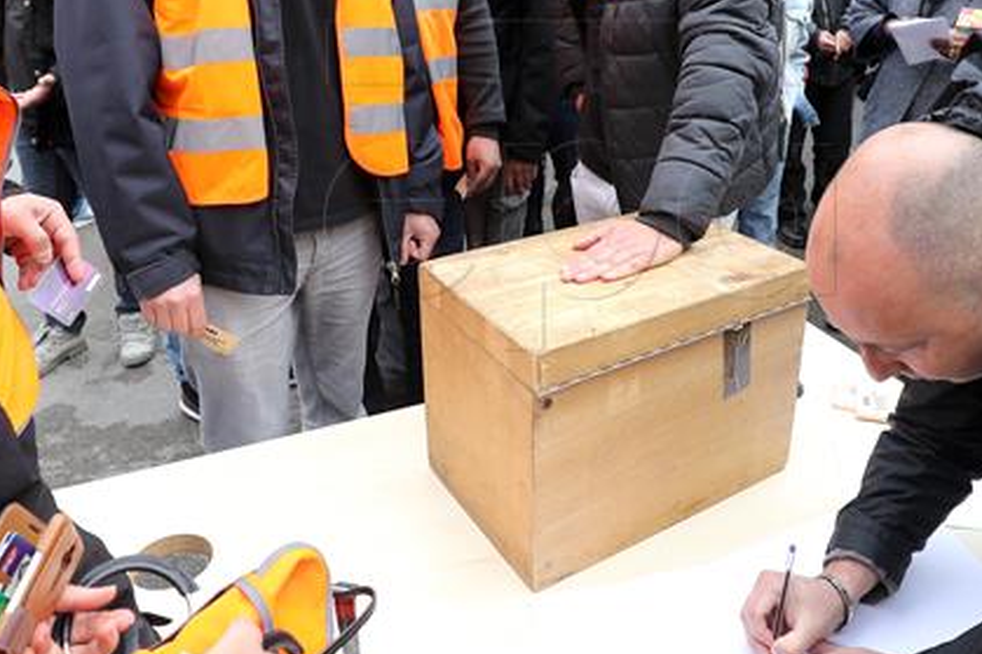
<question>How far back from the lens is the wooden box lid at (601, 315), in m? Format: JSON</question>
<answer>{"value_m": 1.081}</answer>
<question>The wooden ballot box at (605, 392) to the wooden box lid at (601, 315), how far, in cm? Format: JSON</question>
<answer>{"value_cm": 7.9}</answer>
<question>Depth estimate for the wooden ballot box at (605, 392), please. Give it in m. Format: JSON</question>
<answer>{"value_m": 1.078}</answer>
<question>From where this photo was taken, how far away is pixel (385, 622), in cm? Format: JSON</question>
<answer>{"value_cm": 105.7}</answer>
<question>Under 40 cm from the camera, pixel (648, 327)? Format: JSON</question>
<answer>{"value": false}</answer>
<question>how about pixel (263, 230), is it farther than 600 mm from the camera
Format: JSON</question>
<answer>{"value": true}</answer>
